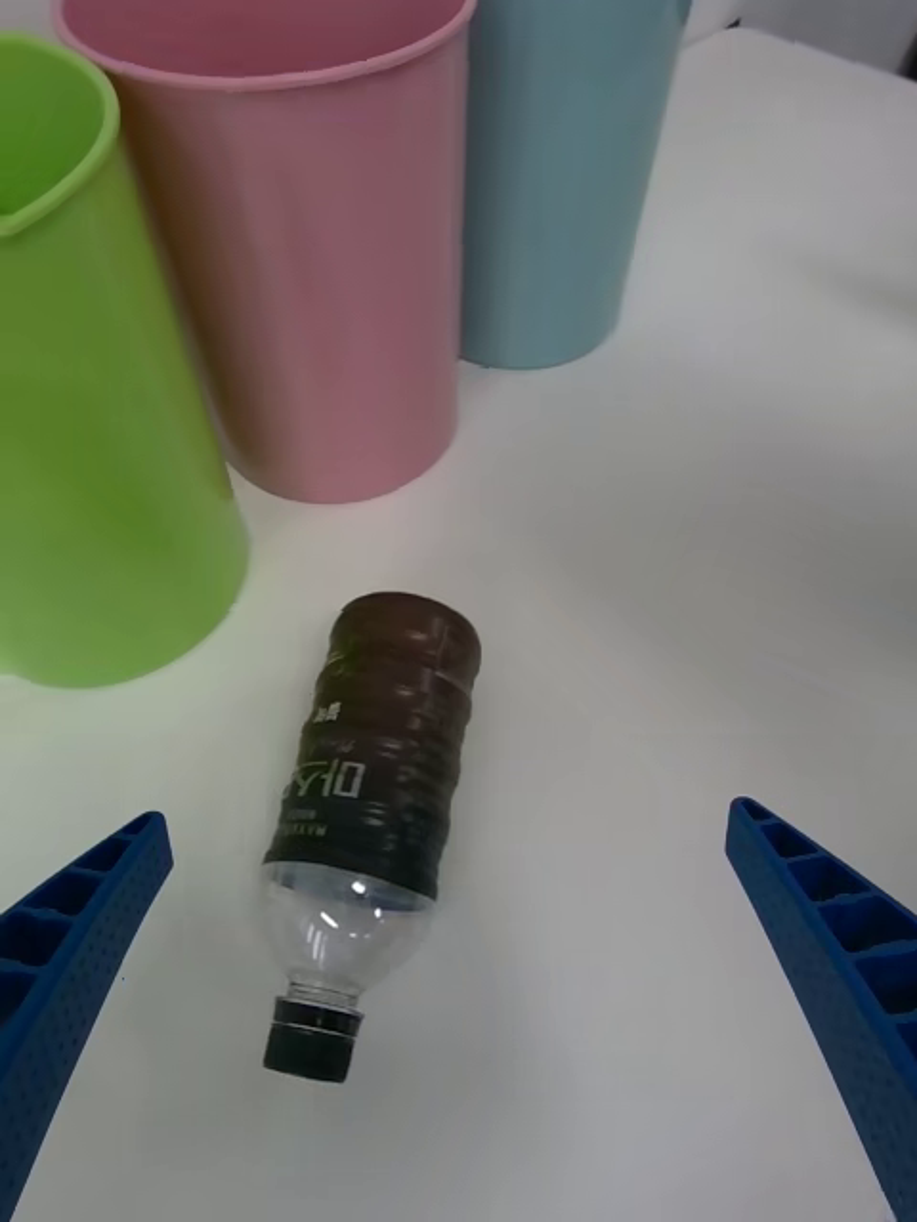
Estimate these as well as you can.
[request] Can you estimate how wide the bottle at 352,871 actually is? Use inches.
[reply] I'd estimate 2.4 in.
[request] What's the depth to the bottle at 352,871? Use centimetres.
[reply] I'd estimate 26.1 cm.
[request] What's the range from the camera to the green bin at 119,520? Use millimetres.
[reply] I'd say 296 mm.
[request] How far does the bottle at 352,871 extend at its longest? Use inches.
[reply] Maybe 7.1 in.
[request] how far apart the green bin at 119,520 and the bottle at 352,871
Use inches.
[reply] Roughly 6.4 in in a straight line.
